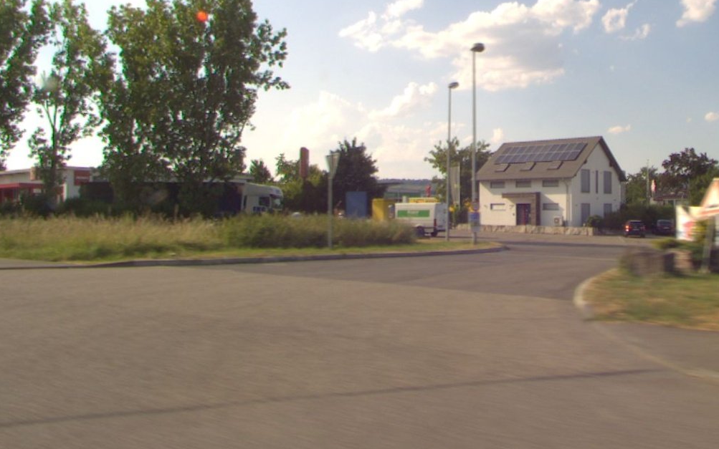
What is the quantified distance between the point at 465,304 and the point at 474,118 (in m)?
19.4

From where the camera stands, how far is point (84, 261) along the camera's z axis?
61.4 feet

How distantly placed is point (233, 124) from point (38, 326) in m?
45.9

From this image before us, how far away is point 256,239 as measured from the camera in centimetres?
2321

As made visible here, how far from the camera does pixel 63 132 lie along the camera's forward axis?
58.5 m

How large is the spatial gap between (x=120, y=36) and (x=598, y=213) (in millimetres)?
46415

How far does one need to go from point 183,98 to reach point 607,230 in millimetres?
39191

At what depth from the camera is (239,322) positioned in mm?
9308

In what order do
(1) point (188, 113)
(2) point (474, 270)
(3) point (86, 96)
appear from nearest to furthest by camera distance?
1. (2) point (474, 270)
2. (1) point (188, 113)
3. (3) point (86, 96)

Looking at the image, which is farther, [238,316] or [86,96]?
[86,96]

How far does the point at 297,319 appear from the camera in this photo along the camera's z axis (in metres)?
9.48

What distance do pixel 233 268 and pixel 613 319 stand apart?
10.1 m

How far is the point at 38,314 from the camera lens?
1017 cm

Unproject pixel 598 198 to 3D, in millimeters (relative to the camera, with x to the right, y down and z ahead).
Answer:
(24734, -2471, 70167)

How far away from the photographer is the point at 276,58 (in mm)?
56394

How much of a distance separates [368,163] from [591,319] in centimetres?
4043

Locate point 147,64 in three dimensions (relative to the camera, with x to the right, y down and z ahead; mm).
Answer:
(-14069, -10509, 50390)

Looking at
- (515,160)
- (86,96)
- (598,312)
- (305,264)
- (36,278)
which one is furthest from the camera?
(515,160)

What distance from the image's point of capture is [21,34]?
6072cm

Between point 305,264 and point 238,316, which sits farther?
point 305,264

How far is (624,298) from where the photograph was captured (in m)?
10.3

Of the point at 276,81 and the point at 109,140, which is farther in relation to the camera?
the point at 276,81

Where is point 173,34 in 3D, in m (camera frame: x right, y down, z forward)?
(-12.28, -12.40, 49.73)
